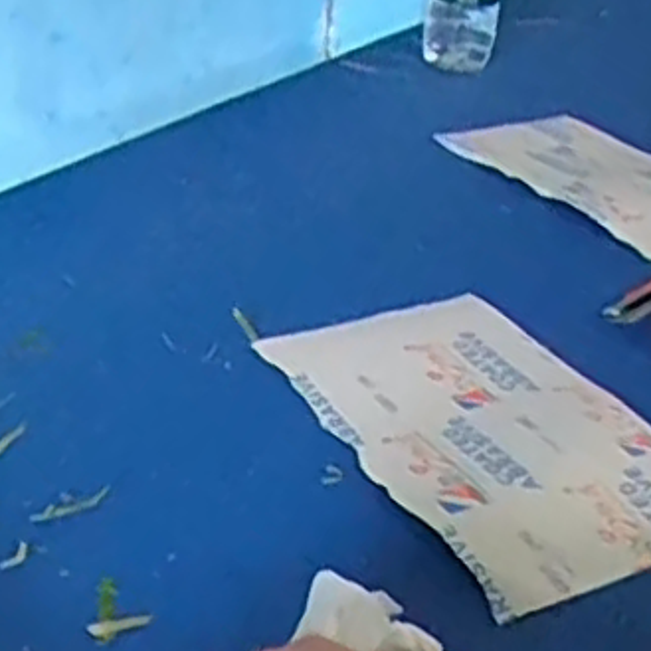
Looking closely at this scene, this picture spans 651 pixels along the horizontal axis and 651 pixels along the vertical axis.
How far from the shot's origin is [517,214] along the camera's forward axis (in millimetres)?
792

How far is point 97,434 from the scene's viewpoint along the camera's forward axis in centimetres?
53.7

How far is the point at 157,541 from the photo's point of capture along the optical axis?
470 mm

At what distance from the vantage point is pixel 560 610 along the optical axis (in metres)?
0.444

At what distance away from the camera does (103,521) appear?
47.7 centimetres

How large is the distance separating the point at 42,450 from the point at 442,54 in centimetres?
70.1

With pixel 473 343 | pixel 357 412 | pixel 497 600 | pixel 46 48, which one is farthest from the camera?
pixel 46 48

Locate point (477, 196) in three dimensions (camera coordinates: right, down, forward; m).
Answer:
(0.111, -0.094, 0.818)

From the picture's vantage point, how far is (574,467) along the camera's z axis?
50.9cm

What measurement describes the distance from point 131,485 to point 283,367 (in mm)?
122

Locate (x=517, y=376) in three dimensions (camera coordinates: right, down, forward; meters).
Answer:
(0.101, 0.027, 0.587)

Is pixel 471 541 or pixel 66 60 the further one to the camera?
pixel 66 60

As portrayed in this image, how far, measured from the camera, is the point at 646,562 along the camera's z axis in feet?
1.540

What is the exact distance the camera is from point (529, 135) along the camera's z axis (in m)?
0.926

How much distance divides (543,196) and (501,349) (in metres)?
0.229

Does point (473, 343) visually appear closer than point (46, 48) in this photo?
Yes

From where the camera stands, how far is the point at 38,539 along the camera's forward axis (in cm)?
46.9

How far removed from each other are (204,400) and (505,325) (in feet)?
0.593

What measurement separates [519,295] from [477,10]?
44.5 centimetres

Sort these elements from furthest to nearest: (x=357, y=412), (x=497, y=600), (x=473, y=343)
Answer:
1. (x=473, y=343)
2. (x=357, y=412)
3. (x=497, y=600)

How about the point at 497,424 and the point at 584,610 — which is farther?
the point at 497,424

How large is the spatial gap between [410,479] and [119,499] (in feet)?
0.419

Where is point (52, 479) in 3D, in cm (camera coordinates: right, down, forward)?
(-12.0, 6.8, 50.1)
